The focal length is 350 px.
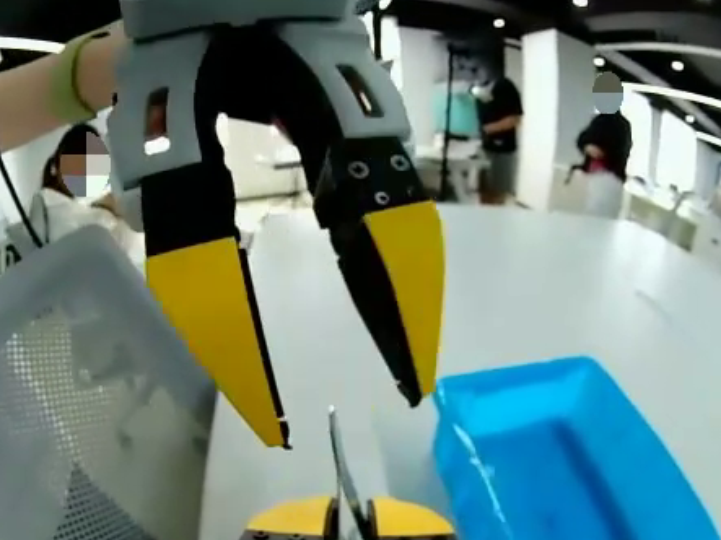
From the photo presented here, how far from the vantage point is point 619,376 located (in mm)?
246

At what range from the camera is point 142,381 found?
0.195 meters

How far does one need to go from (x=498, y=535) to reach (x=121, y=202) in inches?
6.67

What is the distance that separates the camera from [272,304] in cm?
36.2

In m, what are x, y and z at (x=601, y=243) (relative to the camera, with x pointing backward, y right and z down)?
(-0.621, 0.522, -0.081)

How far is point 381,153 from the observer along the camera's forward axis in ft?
0.283

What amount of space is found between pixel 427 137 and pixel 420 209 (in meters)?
4.278

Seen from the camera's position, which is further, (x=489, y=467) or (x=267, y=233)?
(x=267, y=233)

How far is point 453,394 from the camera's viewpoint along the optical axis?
17.2 centimetres

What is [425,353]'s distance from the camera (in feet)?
0.252

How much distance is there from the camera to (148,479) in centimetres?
15.6

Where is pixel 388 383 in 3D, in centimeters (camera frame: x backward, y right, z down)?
(-25.2, 2.1, 8.5)

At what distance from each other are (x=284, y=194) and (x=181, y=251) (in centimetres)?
430.7

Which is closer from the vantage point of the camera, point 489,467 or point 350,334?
point 489,467

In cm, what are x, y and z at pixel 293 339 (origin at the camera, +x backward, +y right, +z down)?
(-30.5, -6.1, 6.2)

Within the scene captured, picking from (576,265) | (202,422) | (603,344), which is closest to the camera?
(202,422)

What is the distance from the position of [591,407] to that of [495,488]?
8.6cm

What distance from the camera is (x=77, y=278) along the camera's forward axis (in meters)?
0.173

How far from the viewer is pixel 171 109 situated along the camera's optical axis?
0.073m

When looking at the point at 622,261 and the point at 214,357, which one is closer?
the point at 214,357

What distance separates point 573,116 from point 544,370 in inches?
159.58

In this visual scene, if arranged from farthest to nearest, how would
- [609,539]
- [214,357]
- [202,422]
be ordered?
[202,422]
[609,539]
[214,357]

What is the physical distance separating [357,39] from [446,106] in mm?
1989
